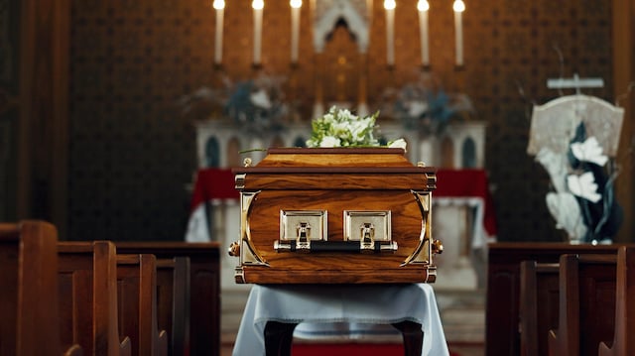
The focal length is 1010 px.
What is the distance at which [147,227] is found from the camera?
10016 millimetres

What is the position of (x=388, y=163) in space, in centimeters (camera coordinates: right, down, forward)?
(26, -5, 365)

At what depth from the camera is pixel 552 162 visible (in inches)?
249

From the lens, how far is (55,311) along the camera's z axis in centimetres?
247

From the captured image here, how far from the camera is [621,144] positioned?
9758mm

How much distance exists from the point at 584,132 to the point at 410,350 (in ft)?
8.55

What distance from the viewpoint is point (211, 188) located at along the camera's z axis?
27.4 ft

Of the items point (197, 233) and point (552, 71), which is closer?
point (197, 233)

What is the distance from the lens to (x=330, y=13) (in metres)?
10.1

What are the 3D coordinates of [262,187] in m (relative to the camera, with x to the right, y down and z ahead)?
(-0.19, 0.03, 3.51)

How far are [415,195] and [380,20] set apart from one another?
6966mm

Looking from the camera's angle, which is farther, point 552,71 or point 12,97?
point 552,71

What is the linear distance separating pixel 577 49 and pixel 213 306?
21.1 ft

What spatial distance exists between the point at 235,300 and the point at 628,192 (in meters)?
4.04

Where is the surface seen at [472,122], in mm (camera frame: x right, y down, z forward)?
(1477, -529, 9594)

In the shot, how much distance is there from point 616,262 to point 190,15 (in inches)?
290

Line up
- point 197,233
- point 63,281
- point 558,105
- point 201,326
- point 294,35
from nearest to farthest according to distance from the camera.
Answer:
1. point 63,281
2. point 201,326
3. point 558,105
4. point 197,233
5. point 294,35

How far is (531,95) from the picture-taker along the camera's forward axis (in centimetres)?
1010

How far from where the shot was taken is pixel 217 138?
9422 millimetres

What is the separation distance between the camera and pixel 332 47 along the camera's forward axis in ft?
33.3

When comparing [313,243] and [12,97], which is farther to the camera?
[12,97]

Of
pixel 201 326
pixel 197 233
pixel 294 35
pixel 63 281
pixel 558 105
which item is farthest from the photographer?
pixel 294 35

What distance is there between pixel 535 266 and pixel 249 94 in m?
5.63
